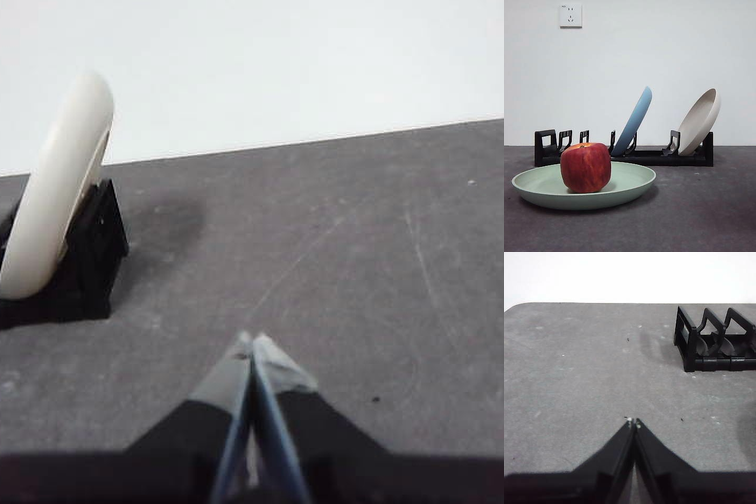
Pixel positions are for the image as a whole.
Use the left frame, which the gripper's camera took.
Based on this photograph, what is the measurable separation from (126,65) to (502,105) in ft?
1.751

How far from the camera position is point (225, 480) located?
8.7 centimetres

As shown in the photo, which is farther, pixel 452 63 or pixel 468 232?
pixel 452 63

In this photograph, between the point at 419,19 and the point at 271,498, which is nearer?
the point at 271,498

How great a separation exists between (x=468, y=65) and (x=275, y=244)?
43.9cm

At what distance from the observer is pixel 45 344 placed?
0.399 m

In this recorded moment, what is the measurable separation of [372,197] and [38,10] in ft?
1.615

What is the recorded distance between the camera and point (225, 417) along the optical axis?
0.297 ft

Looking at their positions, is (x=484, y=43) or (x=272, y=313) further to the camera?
(x=484, y=43)

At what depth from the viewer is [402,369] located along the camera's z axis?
0.337 meters

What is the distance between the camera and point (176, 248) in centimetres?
51.8

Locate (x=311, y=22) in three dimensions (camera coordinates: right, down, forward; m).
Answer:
(0.078, -0.305, 0.701)

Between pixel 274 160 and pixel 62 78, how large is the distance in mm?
311

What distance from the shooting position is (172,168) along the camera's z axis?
727mm

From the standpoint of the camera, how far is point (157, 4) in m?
0.684

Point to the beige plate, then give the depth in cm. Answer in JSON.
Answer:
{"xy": [58, 182], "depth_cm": 34.3}

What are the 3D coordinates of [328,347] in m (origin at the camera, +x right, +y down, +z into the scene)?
(0.053, 0.066, 0.364)

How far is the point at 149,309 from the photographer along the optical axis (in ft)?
1.405
